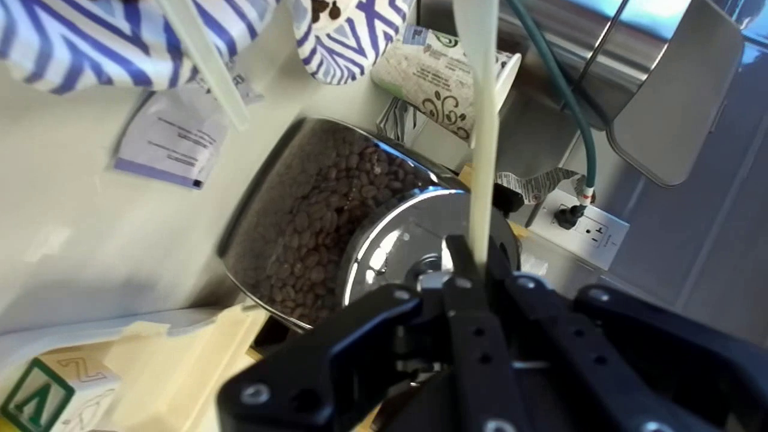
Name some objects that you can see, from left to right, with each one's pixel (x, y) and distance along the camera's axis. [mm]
- blue striped paper bowl: [59, 47]; 122 mm
- white paper packet: [177, 135]; 224 mm
- coffee bean jar: [285, 245]; 274 mm
- blue striped paper bowl: [341, 50]; 289 mm
- patterned paper cup: [428, 69]; 372 mm
- black power plug: [566, 218]; 569 mm
- white electrical outlet: [596, 237]; 582 mm

